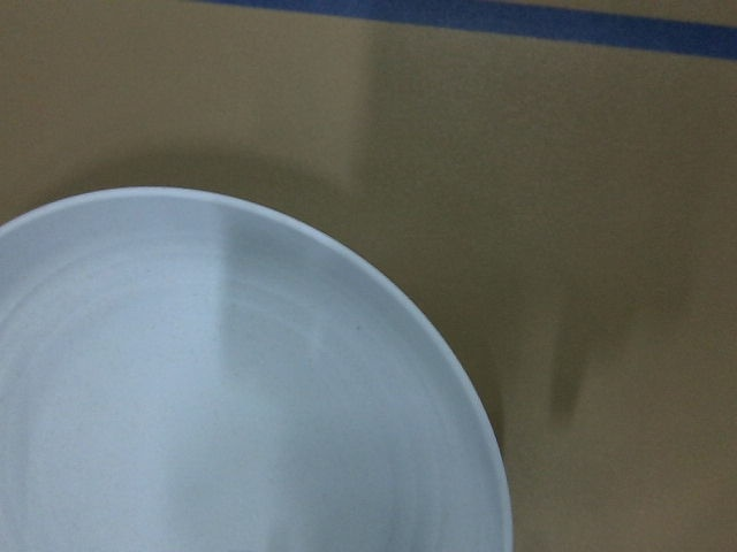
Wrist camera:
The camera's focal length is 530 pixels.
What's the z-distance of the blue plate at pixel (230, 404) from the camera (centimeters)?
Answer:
19.7cm
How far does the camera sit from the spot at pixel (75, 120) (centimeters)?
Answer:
19.6cm
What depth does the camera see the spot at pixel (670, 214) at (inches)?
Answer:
7.0in
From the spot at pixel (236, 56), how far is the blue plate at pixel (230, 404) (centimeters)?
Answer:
12.5cm
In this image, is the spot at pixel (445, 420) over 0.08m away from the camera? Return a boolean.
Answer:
true
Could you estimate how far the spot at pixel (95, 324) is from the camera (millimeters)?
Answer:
195mm
